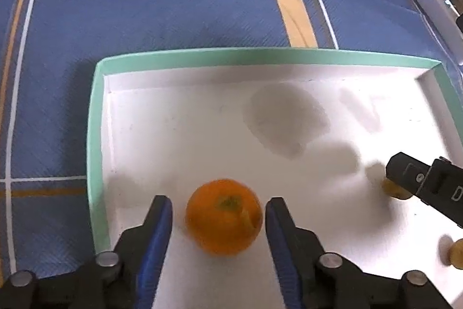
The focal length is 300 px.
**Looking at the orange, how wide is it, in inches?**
Approx. 1.4 in

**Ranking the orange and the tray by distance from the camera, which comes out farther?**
The tray

